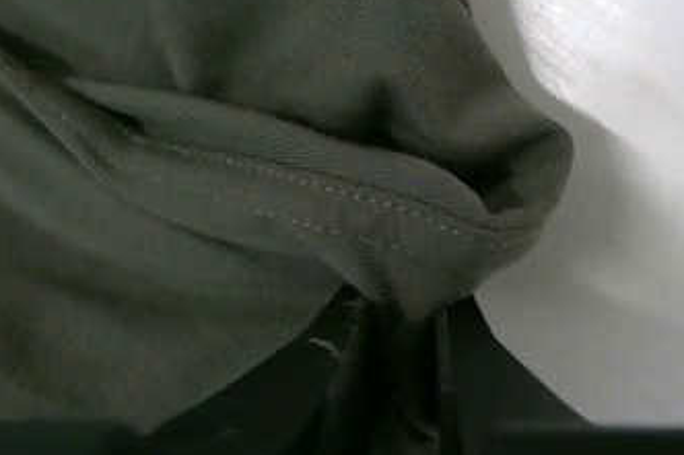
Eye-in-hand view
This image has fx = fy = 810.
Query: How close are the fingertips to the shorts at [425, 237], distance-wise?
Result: roughly 1.1 in
